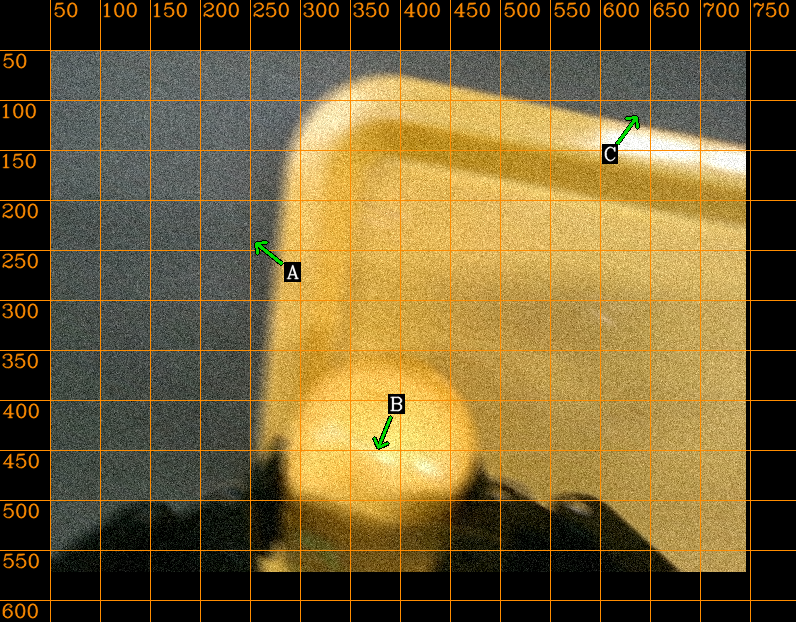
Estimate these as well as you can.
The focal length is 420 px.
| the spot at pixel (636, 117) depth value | 0.172 m |
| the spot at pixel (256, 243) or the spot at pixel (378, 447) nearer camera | The spot at pixel (378, 447) |
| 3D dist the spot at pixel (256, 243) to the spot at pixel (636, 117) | 0.169 m |
